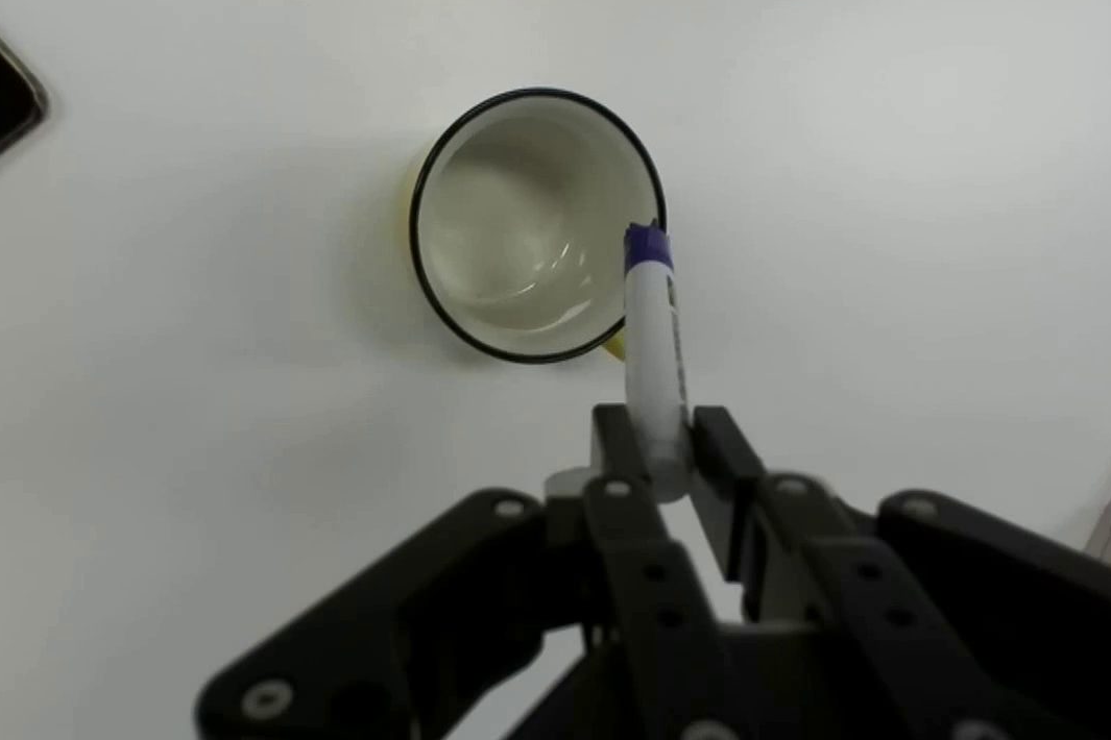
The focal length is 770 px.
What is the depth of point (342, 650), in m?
0.09
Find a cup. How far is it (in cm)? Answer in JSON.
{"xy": [535, 186], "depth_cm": 34.6}
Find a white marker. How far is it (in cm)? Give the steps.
Position in the image: (655, 376)
Opposite edges: (626, 365), (680, 359)
Size in pixels = sqrt((680 - 626)^2 + (365 - 359)^2) = 54 px
True size ≈ 1.3 cm
Distance = focal length * true size / size in pixels = 770 * 1.3 / 54 = 18.5 cm
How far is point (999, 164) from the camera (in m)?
0.42
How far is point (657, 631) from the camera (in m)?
0.09
